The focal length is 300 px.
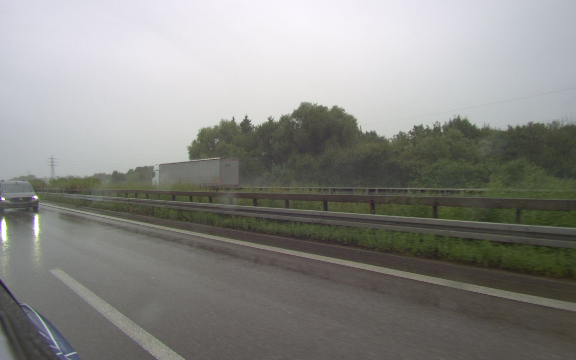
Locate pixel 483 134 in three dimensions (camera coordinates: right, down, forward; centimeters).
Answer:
(3175, -690, 4747)

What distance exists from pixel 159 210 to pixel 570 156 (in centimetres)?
4669

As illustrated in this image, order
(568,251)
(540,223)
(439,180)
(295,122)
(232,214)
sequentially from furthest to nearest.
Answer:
(295,122) > (439,180) > (232,214) > (540,223) > (568,251)

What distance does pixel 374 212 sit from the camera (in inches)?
267

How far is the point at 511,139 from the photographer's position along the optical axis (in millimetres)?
43567

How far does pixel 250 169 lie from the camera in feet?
104

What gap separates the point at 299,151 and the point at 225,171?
71.4ft

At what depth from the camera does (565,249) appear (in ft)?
14.8

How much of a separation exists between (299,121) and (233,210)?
141 feet

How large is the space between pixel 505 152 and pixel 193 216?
4867cm

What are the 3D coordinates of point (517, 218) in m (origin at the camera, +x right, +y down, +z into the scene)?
(4.20, 0.69, 5.39)

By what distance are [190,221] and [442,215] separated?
8.82 meters

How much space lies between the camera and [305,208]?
8558 millimetres

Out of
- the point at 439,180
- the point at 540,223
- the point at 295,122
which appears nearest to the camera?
the point at 540,223

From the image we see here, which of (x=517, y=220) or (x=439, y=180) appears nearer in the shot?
(x=517, y=220)

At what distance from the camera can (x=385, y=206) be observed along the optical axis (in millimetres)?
6955

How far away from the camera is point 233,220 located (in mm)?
9674

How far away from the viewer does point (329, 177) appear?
34.8m

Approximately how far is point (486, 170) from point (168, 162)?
34789mm

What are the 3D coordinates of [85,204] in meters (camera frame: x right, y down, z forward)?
(-13.77, 1.70, 20.81)

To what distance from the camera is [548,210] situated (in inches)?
203

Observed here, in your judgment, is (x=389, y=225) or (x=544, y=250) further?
(x=389, y=225)

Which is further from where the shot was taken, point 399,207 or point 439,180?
point 439,180
